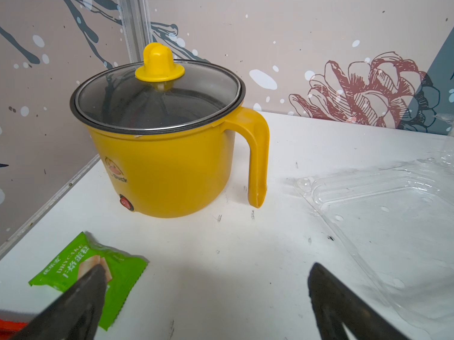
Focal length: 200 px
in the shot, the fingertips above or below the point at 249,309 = Above.
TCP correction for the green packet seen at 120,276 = 7.7 cm left and 8.2 cm down.
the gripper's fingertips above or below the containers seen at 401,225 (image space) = Below.
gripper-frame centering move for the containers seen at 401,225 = 22.1 cm right and 7.8 cm down.
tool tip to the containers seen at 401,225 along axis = 10.8 cm.
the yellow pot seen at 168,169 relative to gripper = 3.3 cm left, 0.0 cm up and 9.1 cm forward.
